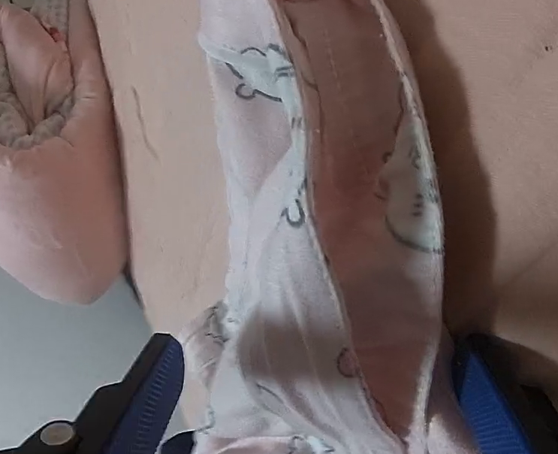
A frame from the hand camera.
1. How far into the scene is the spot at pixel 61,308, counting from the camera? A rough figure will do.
227 cm
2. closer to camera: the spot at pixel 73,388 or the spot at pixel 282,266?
The spot at pixel 282,266
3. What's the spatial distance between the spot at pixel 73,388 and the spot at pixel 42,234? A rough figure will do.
157 cm
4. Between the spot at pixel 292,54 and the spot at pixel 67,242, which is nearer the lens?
The spot at pixel 292,54
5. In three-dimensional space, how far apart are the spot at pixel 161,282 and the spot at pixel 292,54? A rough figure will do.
62 cm
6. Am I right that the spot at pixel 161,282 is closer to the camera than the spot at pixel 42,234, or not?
Yes
